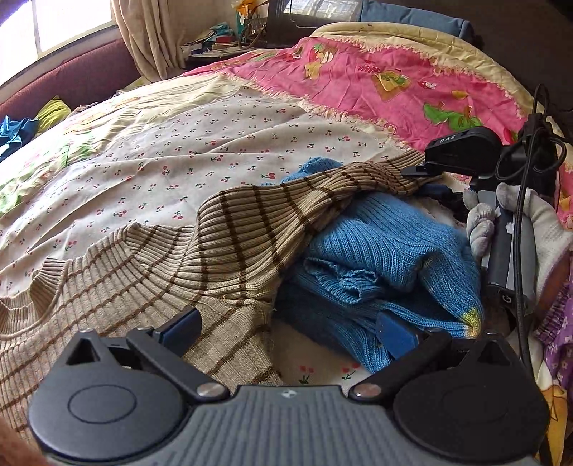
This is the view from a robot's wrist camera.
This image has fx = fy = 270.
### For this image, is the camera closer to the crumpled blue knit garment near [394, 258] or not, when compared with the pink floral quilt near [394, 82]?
Yes

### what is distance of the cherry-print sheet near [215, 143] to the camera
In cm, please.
I'd say 39.3 centimetres.

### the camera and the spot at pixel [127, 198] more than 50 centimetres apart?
No

